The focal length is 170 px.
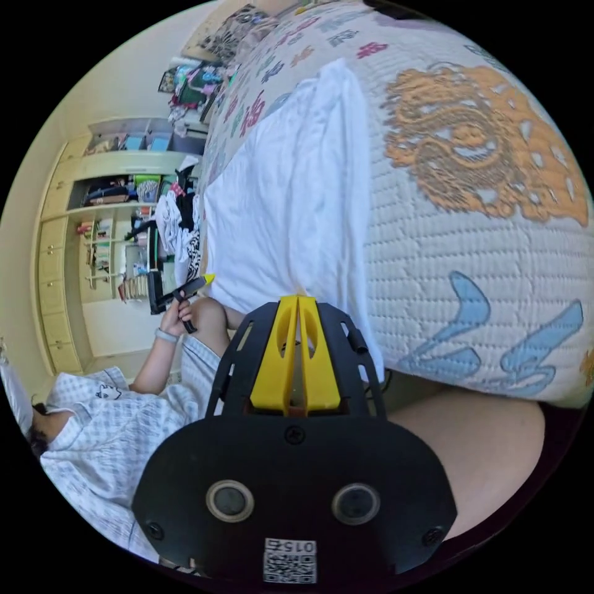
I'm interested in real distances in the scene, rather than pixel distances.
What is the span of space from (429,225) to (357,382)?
0.098 meters

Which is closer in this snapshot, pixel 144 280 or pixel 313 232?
pixel 313 232

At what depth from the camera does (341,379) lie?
0.066m

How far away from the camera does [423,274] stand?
89 mm

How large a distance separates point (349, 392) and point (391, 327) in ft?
0.234

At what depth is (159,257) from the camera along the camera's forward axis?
1831 mm

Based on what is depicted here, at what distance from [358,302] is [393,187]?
8.6 cm

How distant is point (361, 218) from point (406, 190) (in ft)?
0.127

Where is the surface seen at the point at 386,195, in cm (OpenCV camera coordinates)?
(6.4, -7.3, 9.9)

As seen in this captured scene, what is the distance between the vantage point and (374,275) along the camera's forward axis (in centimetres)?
11.6

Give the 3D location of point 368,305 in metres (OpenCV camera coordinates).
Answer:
(0.055, 0.004, 0.123)

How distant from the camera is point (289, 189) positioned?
17.1 centimetres

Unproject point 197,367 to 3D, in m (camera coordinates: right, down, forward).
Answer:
(-0.254, 0.174, 0.398)

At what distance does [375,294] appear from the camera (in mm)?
117

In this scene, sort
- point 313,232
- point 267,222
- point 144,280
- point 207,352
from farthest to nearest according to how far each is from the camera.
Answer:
point 144,280, point 207,352, point 267,222, point 313,232

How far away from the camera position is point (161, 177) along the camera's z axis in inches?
58.98

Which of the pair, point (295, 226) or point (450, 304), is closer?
point (450, 304)

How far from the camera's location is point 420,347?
97 mm

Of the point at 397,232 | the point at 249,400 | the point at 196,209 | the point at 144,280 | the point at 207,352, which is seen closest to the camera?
the point at 249,400

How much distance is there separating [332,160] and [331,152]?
10 mm

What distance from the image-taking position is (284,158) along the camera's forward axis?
17.4cm

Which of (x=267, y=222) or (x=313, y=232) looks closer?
(x=313, y=232)

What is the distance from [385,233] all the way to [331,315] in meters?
0.068
